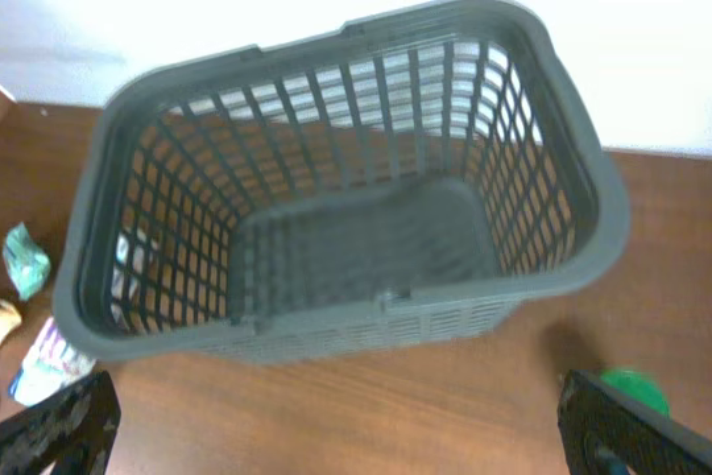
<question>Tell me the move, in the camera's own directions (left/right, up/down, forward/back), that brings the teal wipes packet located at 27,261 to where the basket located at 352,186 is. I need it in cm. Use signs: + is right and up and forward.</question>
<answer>51.2, 11.2, -5.0</answer>
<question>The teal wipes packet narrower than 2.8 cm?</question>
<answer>no</answer>
